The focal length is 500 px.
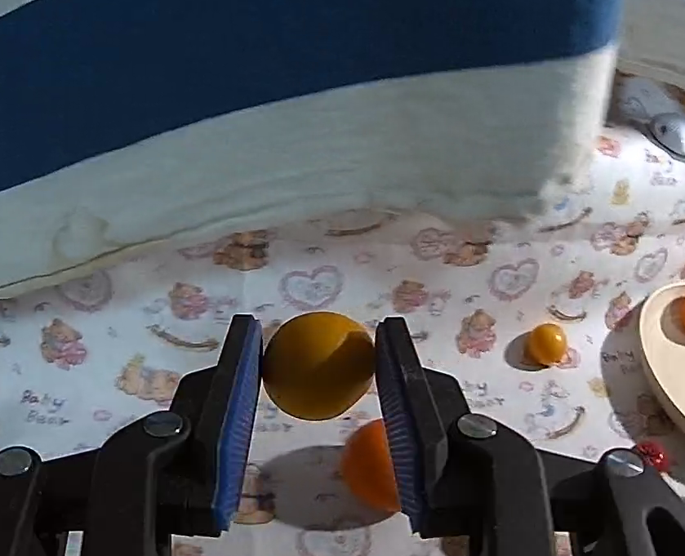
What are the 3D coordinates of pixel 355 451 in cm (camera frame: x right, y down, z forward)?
(0.7, 8.3, 22.7)

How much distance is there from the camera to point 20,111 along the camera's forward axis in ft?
0.484

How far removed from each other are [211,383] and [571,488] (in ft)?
0.231

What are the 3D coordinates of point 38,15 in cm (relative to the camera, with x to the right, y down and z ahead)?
(-10.6, -8.8, 13.3)

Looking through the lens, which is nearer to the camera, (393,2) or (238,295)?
(393,2)

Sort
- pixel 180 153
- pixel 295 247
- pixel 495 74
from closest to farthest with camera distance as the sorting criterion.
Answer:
pixel 495 74 < pixel 180 153 < pixel 295 247

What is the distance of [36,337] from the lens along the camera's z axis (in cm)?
26.0

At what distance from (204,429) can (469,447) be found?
4.5cm

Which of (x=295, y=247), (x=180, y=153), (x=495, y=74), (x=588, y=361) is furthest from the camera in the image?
(x=588, y=361)

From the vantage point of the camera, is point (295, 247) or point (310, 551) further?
point (295, 247)

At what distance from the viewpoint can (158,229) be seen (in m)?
0.177

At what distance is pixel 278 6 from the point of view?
0.470ft

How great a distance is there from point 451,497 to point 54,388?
274 mm

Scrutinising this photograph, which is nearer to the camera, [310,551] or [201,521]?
[201,521]

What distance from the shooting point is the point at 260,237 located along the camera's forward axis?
0.260 m

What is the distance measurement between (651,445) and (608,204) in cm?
15.5

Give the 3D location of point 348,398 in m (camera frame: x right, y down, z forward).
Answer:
(0.002, 0.031, 0.126)

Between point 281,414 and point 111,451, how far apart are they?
218 millimetres

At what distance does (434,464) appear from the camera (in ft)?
0.256

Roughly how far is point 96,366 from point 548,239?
290mm

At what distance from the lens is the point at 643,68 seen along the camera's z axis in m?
0.199

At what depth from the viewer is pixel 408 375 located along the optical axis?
0.100 m

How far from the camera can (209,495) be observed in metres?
0.073
